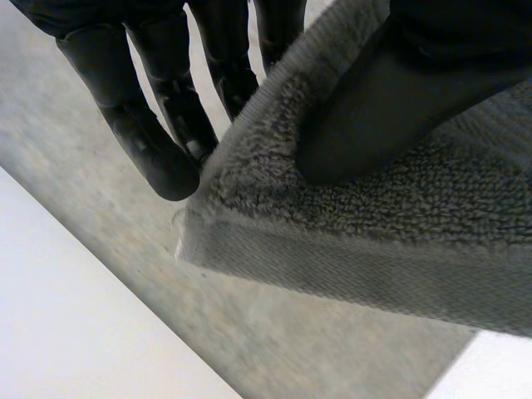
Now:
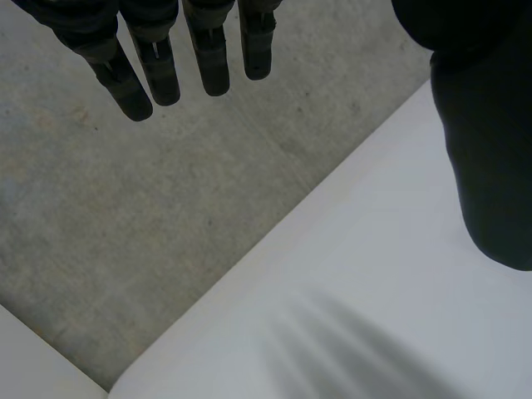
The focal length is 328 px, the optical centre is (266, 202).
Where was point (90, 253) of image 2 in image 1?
[313, 351]
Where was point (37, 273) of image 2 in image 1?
[271, 371]
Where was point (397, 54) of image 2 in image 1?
out of view
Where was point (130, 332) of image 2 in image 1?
out of view
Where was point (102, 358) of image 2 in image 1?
out of view
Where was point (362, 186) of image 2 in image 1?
out of view
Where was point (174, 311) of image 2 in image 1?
out of view
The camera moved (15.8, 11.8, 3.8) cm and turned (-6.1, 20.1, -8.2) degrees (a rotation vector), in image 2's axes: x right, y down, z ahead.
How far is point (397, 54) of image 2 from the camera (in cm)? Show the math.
In image 1: out of view, so can't triangulate
Estimated depth ≈ 78.5 cm
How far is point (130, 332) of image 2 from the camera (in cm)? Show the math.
In image 1: out of view, so can't triangulate
Estimated depth ≈ 63.3 cm
